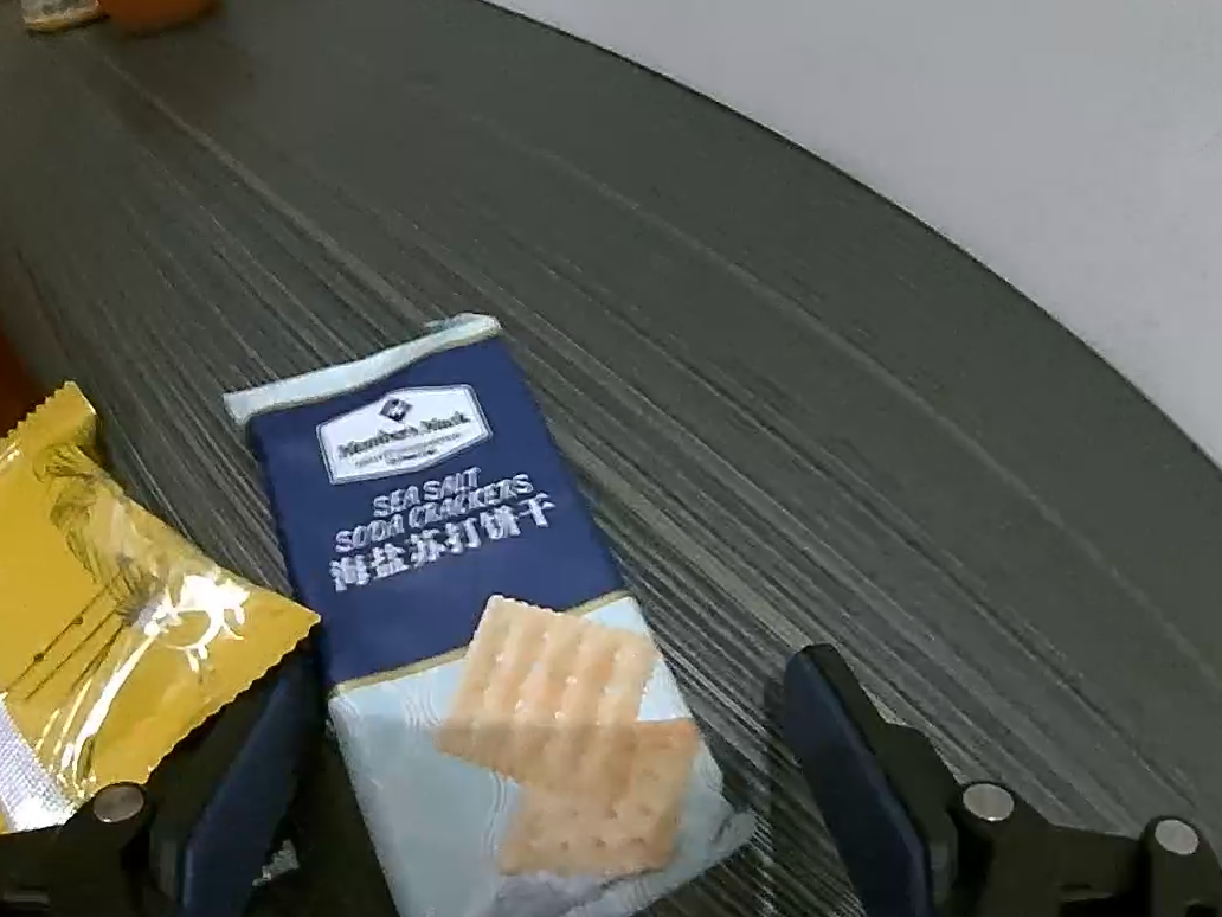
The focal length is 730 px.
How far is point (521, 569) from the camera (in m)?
0.115
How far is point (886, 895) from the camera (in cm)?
6.8
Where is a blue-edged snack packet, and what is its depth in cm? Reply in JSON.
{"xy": [532, 765], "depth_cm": 9.6}
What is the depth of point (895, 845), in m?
0.069
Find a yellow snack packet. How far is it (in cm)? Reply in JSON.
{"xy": [71, 637], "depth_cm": 10.2}
